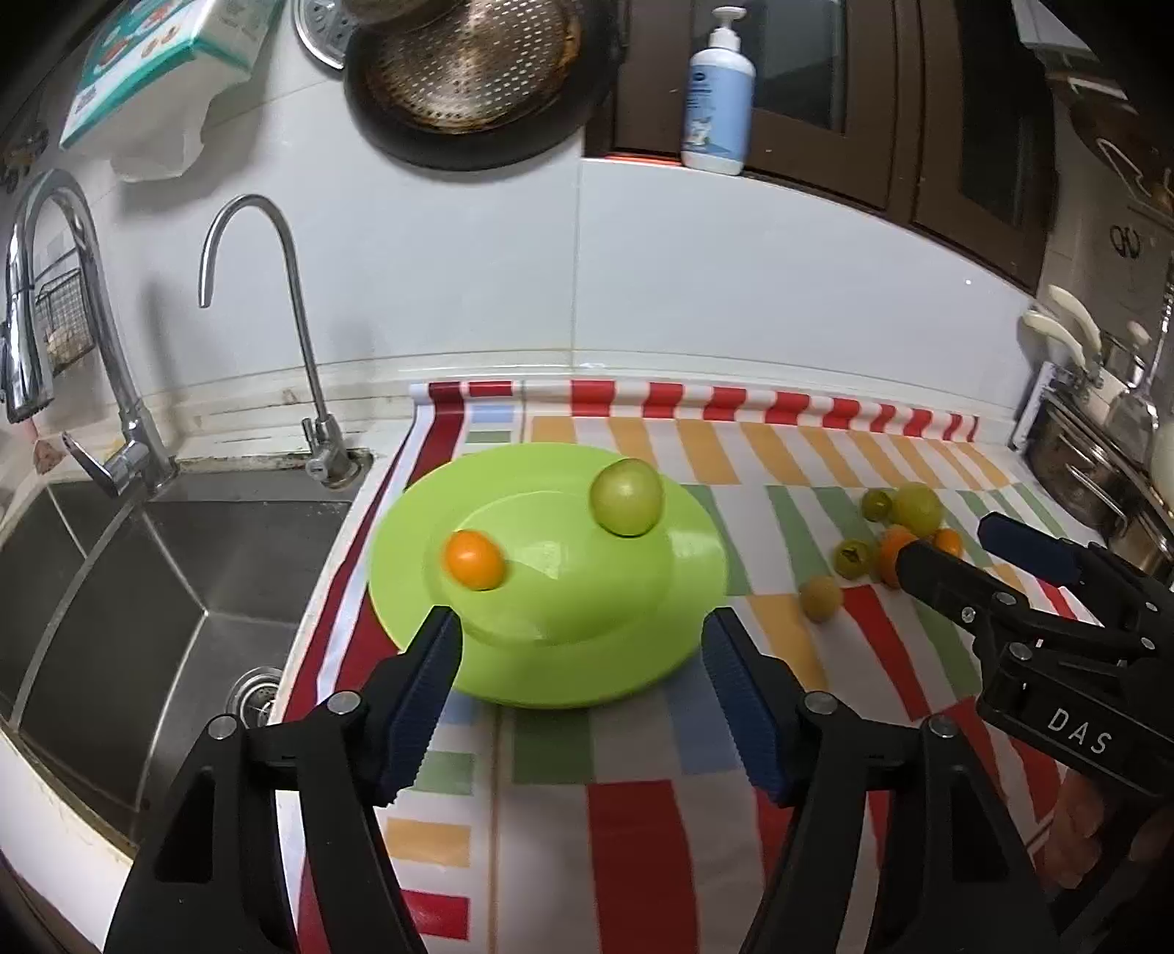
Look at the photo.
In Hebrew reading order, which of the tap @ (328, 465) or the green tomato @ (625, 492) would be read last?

The tap

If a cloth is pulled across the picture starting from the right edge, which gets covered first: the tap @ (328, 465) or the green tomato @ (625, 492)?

The green tomato

